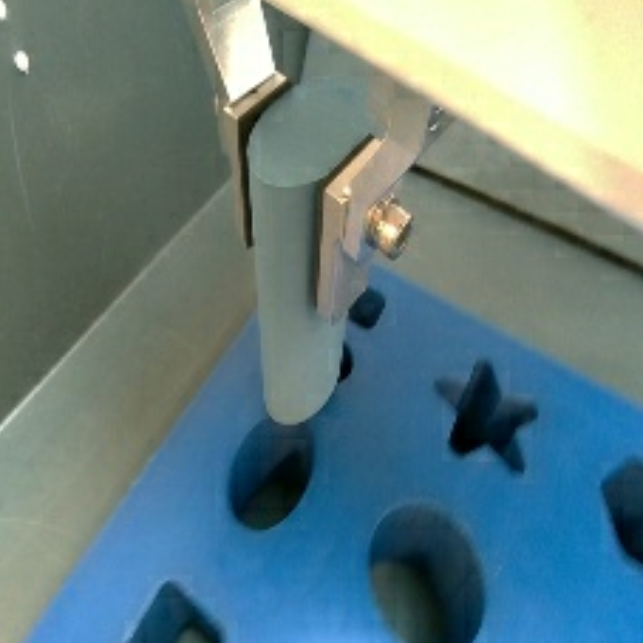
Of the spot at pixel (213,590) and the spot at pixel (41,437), the spot at pixel (41,437) is lower.
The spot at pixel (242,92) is 15.5 centimetres above the table.
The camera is 21.7 centimetres above the table.
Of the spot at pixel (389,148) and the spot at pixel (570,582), the spot at pixel (570,582) is lower.
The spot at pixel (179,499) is 5.0 centimetres above the table.
